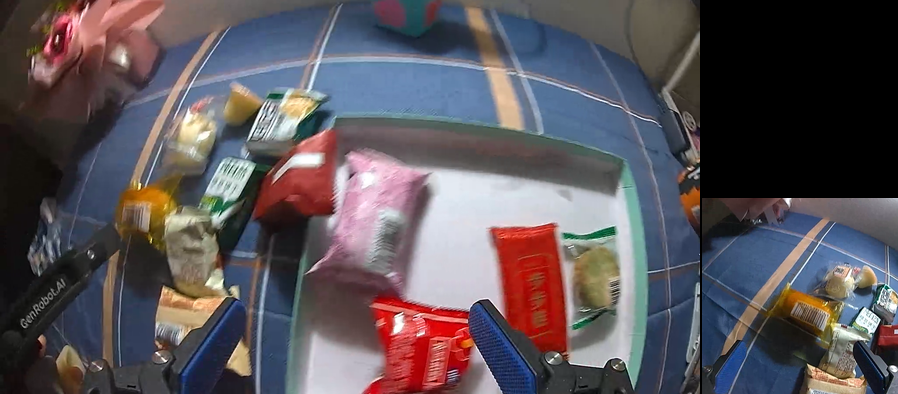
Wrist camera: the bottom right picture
**Question:** distance from camera to the surface at (709, 226)? [centimeters]
**Answer:** 39.5

**Question:** How far back from the lens is the blue plaid cloth at (757, 265)? [centimeters]
**Answer:** 27.5

**Question:** Guess how far the cream packet at (841, 356) is from the lens. [centimeters]
**Answer:** 16.0

**Question:** please estimate depth for the yellow-orange packet at (808, 313)
[centimeters]
**Answer:** 16.9

**Question:** Let me know whether the orange-white packet at (833, 392) is farther from the camera than 20 centimetres.
**Answer:** No.

**Question:** Check whether the surface at (775, 325) lies at a greater depth than the surface at (752, 247).
**Answer:** No.

